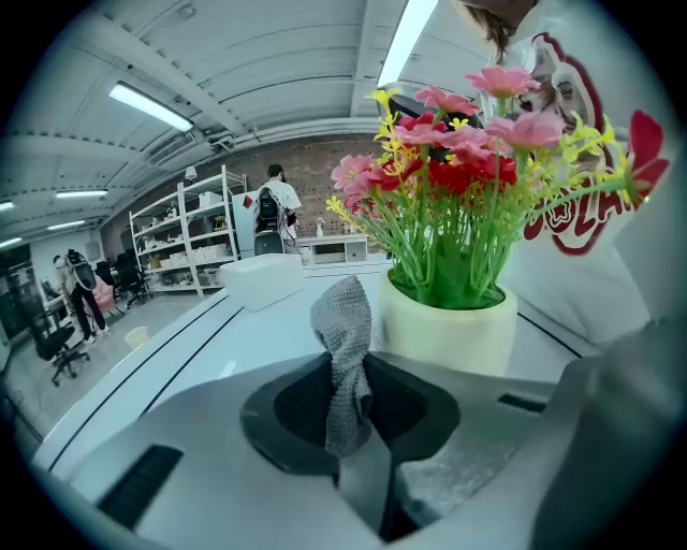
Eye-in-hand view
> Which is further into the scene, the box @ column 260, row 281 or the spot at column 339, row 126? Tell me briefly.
The spot at column 339, row 126 is the more distant one.
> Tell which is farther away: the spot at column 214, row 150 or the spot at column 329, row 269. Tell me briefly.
The spot at column 214, row 150 lies farther out.
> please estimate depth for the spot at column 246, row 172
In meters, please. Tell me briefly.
About 2.45m.
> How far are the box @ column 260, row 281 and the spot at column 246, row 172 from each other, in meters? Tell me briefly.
Looks like 3.37m.
